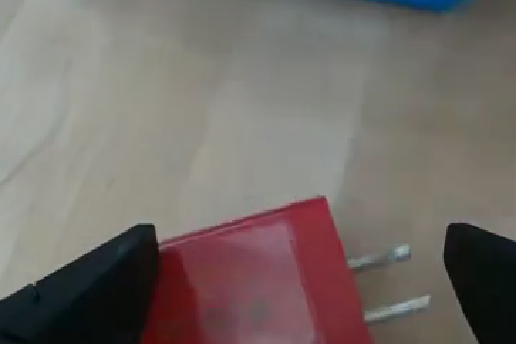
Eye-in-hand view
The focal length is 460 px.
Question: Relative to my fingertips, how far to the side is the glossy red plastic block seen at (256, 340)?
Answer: Left 10mm

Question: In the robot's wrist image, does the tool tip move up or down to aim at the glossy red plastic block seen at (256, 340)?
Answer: Down

